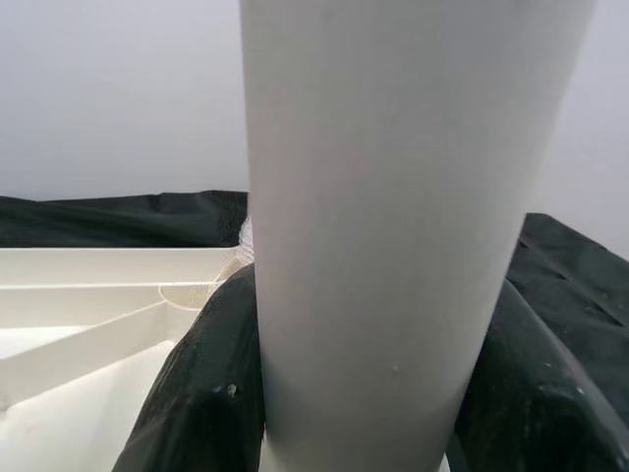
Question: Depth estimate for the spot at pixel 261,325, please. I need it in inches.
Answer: 2.5

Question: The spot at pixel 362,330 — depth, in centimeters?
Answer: 5.4

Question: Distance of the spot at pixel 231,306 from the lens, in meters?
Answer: 0.067

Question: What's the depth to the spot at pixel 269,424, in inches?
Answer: 2.7

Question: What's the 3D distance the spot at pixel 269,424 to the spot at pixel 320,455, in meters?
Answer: 0.010

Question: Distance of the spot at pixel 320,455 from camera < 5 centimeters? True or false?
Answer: false

